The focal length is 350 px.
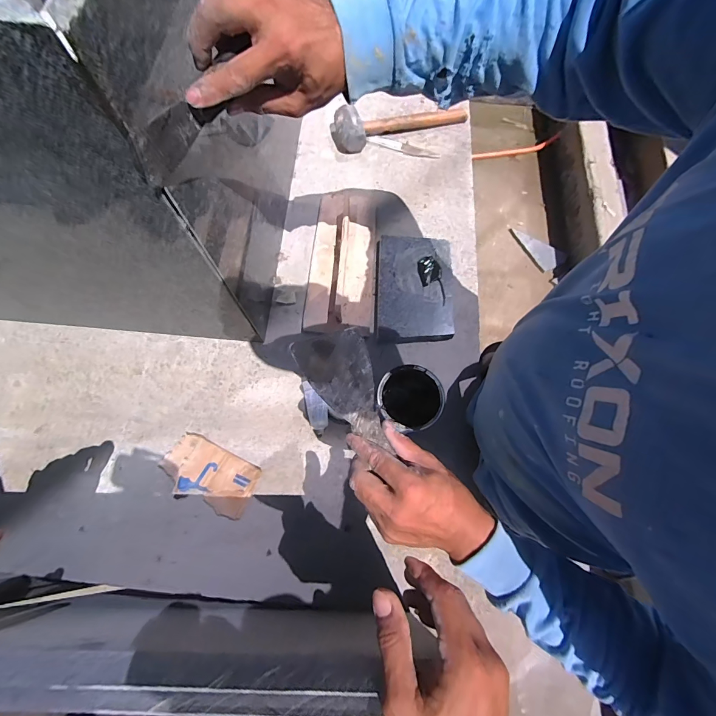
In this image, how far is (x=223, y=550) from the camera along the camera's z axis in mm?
564

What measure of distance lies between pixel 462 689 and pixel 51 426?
2.445 feet

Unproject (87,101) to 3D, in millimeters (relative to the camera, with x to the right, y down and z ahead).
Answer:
(-186, -176, 237)

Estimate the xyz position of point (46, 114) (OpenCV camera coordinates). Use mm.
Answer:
(-224, -175, 248)

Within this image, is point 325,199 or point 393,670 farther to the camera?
point 325,199

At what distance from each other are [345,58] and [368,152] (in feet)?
2.07

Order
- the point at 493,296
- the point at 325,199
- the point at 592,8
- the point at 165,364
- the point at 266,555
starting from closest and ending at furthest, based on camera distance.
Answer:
1. the point at 592,8
2. the point at 266,555
3. the point at 165,364
4. the point at 325,199
5. the point at 493,296

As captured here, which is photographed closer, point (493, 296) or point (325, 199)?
point (325, 199)

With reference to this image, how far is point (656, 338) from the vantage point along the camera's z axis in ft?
0.67

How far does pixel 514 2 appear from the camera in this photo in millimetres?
273

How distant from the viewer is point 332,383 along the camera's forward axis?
0.34 m

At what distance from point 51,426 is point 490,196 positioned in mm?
1953

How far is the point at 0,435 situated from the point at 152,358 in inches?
11.46

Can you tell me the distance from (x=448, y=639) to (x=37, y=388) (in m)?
0.79

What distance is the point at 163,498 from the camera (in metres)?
0.59

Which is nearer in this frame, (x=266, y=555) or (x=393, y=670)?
(x=393, y=670)

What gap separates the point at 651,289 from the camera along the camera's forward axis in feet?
0.69

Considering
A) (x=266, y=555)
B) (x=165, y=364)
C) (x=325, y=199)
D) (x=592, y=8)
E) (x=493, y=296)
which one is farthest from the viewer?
(x=493, y=296)

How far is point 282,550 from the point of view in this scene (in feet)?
1.83

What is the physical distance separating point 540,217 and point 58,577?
2.11 meters

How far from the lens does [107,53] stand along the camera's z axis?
23.1 cm

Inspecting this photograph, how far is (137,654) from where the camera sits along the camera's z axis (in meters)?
0.30

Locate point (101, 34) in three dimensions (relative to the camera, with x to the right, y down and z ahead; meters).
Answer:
(-0.168, -0.212, 0.227)
